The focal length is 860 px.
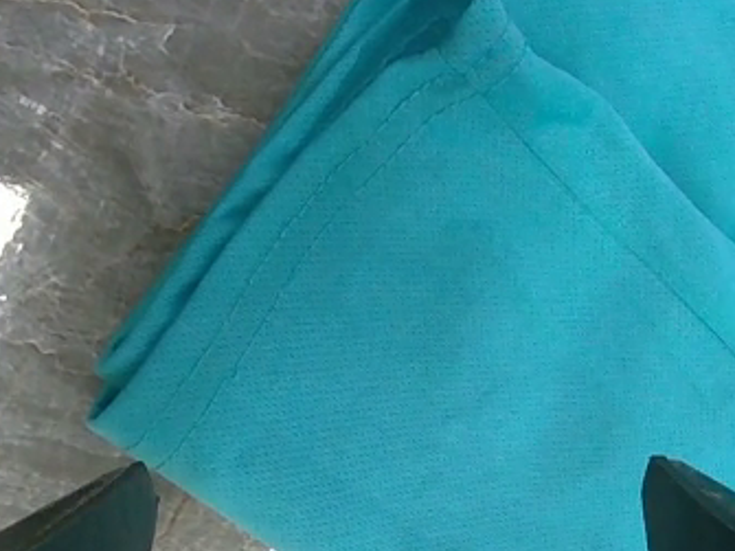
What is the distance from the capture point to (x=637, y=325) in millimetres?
215

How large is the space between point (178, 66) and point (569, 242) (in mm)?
97

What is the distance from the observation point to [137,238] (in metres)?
0.194

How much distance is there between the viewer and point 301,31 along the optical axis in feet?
0.656

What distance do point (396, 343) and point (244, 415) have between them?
0.038 metres

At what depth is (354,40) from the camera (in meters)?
0.197

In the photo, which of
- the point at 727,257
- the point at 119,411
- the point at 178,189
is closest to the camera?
the point at 119,411

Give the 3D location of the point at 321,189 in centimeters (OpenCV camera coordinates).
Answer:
(-1.0, -1.8, 19.1)

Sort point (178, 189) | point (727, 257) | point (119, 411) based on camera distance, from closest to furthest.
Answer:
point (119, 411) < point (178, 189) < point (727, 257)

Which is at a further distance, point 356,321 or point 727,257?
point 727,257

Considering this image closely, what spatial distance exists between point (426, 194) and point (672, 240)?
0.205 feet

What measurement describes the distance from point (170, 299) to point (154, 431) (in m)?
0.027

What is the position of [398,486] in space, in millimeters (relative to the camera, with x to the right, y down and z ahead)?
(7, 50, 200)

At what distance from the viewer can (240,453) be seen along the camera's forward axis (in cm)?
18.1

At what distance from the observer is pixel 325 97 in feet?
0.634

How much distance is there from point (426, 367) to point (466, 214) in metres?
0.037

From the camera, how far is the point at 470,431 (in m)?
0.210

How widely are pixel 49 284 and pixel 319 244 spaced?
59 millimetres

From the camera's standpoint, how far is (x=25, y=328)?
18.9 centimetres

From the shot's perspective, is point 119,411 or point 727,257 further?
point 727,257

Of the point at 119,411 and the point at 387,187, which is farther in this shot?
the point at 387,187

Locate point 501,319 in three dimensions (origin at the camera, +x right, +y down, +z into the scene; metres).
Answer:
(0.032, 0.011, 0.207)

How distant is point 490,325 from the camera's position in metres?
0.205
